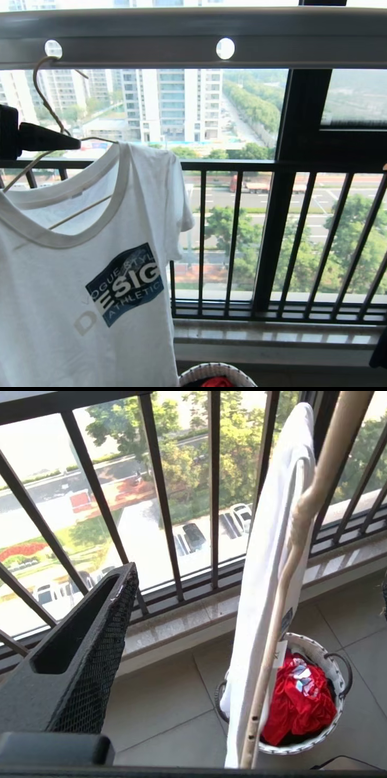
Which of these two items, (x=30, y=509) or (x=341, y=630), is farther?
(x=341, y=630)

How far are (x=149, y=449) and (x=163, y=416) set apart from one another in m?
0.06

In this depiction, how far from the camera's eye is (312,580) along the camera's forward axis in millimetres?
1182

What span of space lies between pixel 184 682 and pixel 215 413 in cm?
90.5

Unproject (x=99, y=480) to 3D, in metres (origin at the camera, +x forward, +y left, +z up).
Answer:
(0.659, 0.167, 0.188)

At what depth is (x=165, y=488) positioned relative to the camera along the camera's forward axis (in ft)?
2.32

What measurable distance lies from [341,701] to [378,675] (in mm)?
285

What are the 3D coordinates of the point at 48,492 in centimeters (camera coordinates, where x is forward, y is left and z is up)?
(63.9, 24.8, 15.9)

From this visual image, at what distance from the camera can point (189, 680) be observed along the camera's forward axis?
1.24 m

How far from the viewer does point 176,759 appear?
1147 millimetres

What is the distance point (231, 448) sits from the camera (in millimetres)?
715

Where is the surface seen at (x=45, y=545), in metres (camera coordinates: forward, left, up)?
(0.741, 0.292, 0.078)

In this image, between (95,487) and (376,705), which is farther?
(376,705)

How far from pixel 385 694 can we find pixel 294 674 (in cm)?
40.1

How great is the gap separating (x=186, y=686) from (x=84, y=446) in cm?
88.7

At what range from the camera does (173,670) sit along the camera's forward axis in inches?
49.33

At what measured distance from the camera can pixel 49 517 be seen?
68.5 centimetres

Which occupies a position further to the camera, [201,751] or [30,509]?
[201,751]

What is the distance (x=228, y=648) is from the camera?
1277 millimetres

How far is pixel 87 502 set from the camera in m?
0.69

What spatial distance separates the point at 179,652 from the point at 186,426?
82.8cm
